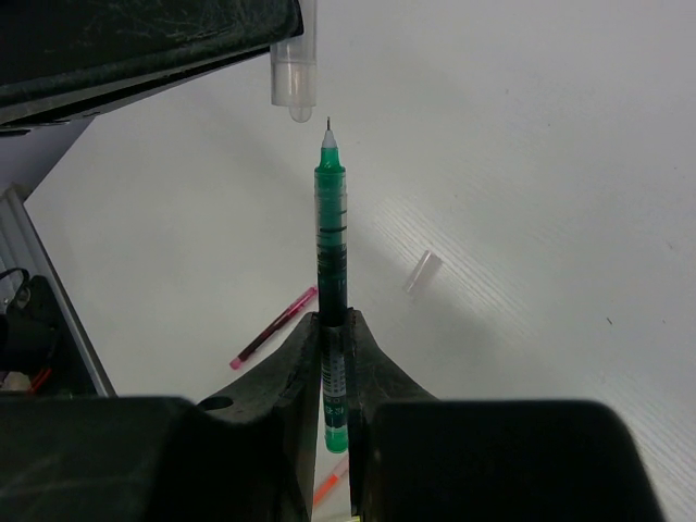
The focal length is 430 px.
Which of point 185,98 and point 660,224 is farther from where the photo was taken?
point 185,98

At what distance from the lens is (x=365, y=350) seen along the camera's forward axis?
10.4 centimetres

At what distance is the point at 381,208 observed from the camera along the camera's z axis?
0.392 m

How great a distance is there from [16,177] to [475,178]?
2.196 feet

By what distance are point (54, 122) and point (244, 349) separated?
1.020ft

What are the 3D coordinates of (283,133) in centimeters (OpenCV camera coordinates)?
(-7.2, -14.1, 46.1)

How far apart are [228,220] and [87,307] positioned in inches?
8.53

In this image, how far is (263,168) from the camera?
46.0cm

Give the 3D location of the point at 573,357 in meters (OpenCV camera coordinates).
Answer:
(0.158, 0.066, 0.302)

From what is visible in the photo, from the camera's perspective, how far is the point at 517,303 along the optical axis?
32.5 cm

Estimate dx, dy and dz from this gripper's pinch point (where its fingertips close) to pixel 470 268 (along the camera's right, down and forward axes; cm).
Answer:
(10.2, -1.6, 19.7)

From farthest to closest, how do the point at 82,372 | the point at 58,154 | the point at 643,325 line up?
the point at 58,154 > the point at 82,372 > the point at 643,325

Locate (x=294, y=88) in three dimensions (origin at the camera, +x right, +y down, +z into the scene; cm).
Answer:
(-1.4, -4.2, 10.4)

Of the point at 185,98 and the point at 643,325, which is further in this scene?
the point at 185,98

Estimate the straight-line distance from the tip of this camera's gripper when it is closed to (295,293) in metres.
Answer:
0.259

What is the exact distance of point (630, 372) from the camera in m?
0.287

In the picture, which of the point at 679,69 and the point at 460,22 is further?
the point at 460,22

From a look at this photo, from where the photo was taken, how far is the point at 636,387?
283 millimetres

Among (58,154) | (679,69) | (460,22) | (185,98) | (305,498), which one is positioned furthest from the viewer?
(58,154)

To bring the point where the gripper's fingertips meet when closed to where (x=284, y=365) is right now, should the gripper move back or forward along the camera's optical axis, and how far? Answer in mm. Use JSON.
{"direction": "back", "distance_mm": 54}

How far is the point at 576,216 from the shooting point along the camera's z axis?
0.325 metres

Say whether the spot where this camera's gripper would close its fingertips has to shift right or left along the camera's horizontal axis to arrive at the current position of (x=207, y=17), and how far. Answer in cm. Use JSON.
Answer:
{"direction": "left", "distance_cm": 2.5}

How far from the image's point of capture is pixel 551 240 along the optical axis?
32.8 centimetres

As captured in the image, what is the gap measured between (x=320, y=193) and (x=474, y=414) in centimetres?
9.8

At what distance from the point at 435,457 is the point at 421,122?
1.310ft

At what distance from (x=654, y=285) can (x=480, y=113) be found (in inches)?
7.68

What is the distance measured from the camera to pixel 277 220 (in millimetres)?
434
